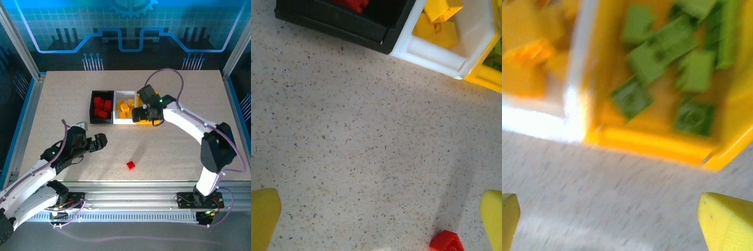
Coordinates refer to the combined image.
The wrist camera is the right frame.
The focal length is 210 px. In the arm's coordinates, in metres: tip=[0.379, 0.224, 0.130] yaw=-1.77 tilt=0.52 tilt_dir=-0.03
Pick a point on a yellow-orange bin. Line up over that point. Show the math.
Yellow-orange bin: at (656, 141)
Spot straight below the gripper: (618, 167)
Gap right in the image ≈ 0.032 m
Gap up in the image ≈ 0.027 m
Image right, in the arm's axes = (cos(yaw), sin(yaw)) = (cos(-1.77), sin(-1.77)) = (-0.198, -0.980)
Image up, in the arm's axes = (-sin(yaw), cos(yaw)) = (0.980, -0.198)
Move = gap right * image right + gap up * image up = 0.032 * (-0.198, -0.980) + 0.027 * (0.980, -0.198) = (0.020, -0.037) m
Target = tip + move = (0.379, 0.224) + (0.020, -0.037) = (0.399, 0.187) m
Distance to move = sqrt(0.020^2 + (-0.037)^2) = 0.042 m
Already lined up (within 0.02 m)? 0.042 >= 0.02, so no
